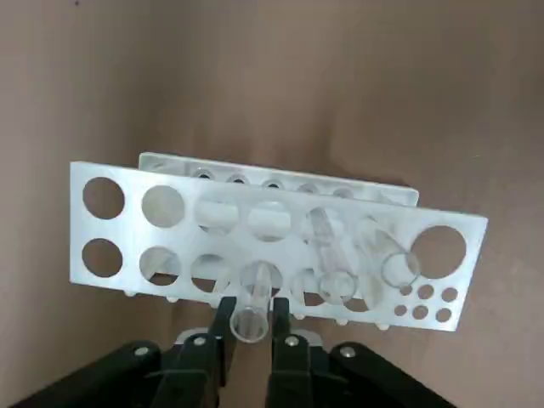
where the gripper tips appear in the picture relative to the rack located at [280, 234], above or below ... Below.
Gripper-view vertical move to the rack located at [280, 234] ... Up.
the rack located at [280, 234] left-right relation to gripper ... Right.
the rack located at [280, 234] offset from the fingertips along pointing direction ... 1.0 inches.
